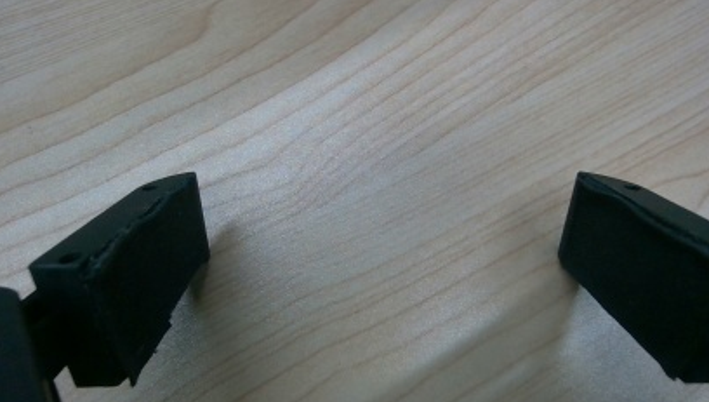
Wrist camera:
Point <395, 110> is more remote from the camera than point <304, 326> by 23 mm.
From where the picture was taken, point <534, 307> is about 93 mm away.
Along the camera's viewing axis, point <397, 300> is 94 mm out.
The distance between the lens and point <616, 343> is 90 mm.
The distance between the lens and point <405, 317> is 92 mm.
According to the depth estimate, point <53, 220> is 102 mm from the camera.
